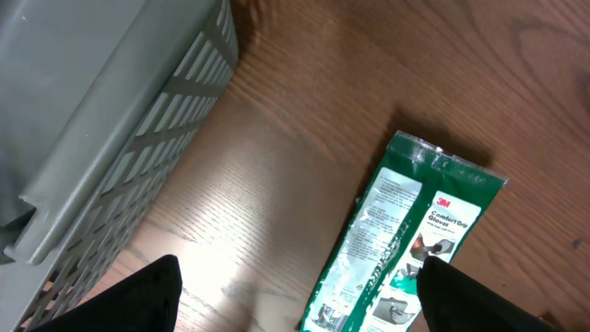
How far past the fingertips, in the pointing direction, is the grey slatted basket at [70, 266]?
Approx. 7.3 cm.
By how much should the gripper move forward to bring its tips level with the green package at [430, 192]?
Approx. 22.4 cm.
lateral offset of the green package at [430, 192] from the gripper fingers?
15.3 cm to the right.
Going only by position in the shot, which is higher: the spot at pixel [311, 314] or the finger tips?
The finger tips.
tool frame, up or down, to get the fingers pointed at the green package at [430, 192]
Down.
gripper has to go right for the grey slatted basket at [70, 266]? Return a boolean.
False
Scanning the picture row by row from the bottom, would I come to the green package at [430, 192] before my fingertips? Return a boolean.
False.
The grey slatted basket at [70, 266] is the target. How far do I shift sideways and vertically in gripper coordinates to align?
14.7 cm to the left, 7.0 cm down.
